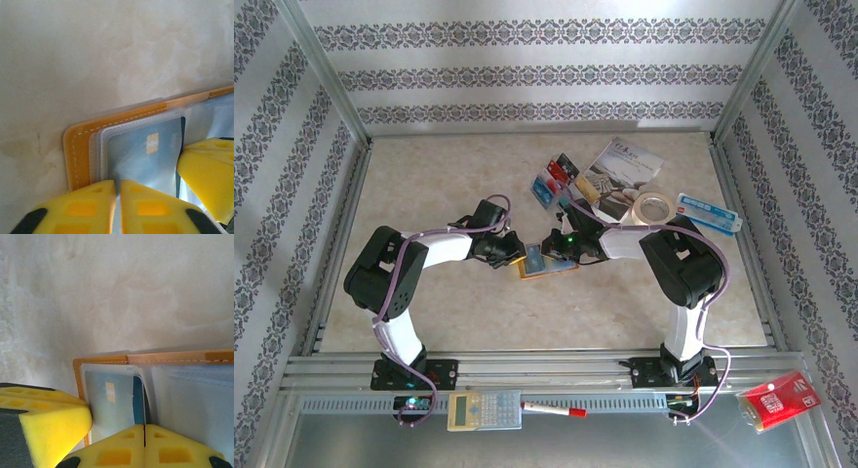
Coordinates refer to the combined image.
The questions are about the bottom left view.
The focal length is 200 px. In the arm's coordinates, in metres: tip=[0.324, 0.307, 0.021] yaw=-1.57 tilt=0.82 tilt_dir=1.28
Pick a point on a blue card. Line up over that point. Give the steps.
Blue card: pixel (139, 398)
Spot straight below the gripper: (155, 428)
Error right in the picture ≈ -0.007 m
Error up in the picture ≈ 0.016 m
Picture right, in the arm's axes = (cos(yaw), sin(yaw)) = (cos(-1.57), sin(-1.57)) = (0.001, -1.000)
Picture up, in the arm's axes = (-sin(yaw), cos(yaw)) = (1.000, 0.001)
Move = error right × picture right + error up × picture up = -0.007 × (0.001, -1.000) + 0.016 × (1.000, 0.001) = (0.016, 0.007) m
Goal = tip + move = (0.324, 0.307) + (0.016, 0.007) = (0.340, 0.314) m
Length of the move = √(0.016² + 0.007²) = 0.017 m
Lined up already (within 0.02 m)? 0.017 < 0.02, so yes
